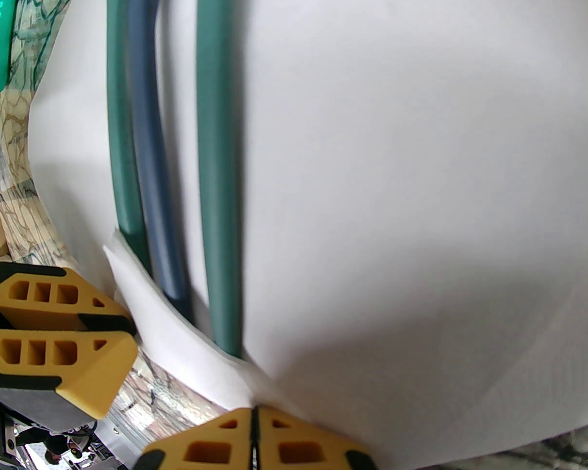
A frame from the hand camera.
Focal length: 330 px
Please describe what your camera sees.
Two green strips and a dark blue one lie side by side on a large white surface, with their lower ends by a raised white edge. Yellow and black gripper parts show at the left and bottom. A patterned surface, partly brown and partly greenish, is visible around the white area.
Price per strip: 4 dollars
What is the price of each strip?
Each strip costs 4 dollars.
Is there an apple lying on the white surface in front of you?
No, there is no apple on the white surface.
If I'm looking through this camera, how far away is the spot at pixel (322,131)?
50 mm
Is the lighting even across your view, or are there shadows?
The lighting is uneven, with soft grey shadows falling across the white surface.
What's the depth to the point near (220,201)?
62 mm
What is the distance between the spot at pixel (239,329) and the spot at pixel (98,229), measured point to point?
75 mm
Which is nearest the camera out of the spot at pixel (98,229) and the spot at pixel (351,172)?
The spot at pixel (351,172)
